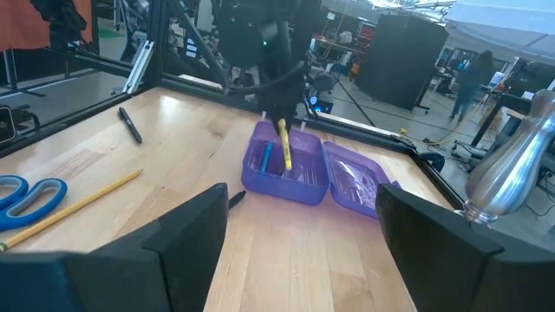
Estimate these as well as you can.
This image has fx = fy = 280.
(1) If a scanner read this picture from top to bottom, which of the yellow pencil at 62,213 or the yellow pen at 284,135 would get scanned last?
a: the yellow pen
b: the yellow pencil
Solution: b
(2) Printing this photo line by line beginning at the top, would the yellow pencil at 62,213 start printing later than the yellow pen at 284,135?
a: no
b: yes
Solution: b
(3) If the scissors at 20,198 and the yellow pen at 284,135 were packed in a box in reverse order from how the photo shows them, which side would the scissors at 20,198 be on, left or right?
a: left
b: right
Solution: b
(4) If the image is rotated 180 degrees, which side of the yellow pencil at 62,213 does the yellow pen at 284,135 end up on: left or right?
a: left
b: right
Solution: a
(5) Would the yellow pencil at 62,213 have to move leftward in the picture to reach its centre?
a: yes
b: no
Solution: b
